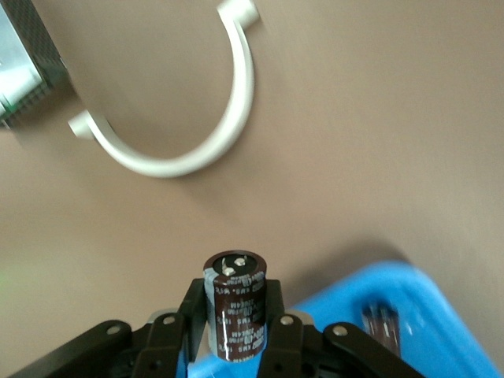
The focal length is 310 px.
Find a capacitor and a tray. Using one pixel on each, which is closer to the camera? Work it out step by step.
Capacitor: pixel (236, 315), depth ≈ 13.7 cm
Tray: pixel (441, 315), depth ≈ 23.0 cm
Comparison: 13.7 < 23.0
Closer to the camera: capacitor
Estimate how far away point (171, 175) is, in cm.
29.4
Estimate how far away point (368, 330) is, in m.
0.248
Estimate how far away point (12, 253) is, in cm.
36.5
